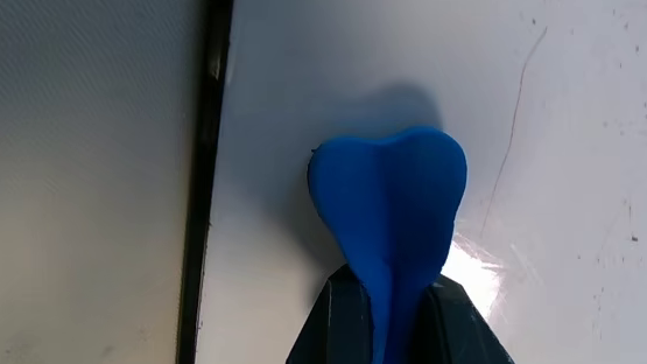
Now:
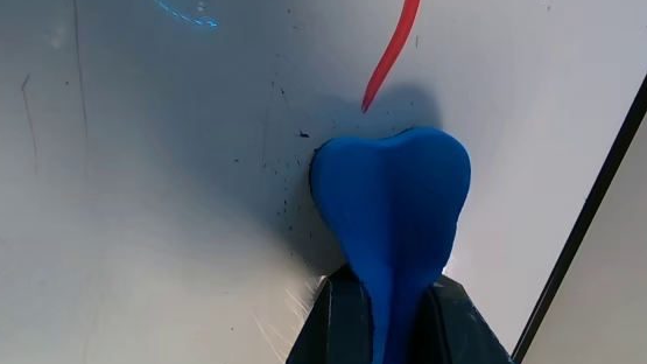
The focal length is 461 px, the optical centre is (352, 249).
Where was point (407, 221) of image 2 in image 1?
moved
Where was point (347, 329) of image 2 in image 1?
on the gripper
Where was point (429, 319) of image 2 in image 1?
on the gripper
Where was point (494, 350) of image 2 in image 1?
on the gripper
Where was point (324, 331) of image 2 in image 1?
on the gripper
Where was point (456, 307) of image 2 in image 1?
on the gripper
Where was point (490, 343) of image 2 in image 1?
on the gripper
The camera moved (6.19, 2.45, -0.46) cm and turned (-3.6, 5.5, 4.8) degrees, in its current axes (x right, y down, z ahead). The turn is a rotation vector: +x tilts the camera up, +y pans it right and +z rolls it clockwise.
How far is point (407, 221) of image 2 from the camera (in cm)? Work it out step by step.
In image 1: it moved, so can't triangulate
Depth ≈ 10.6 cm
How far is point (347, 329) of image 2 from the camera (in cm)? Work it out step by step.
In image 1: it moves with the camera, so can't triangulate
Depth ≈ 9.3 cm
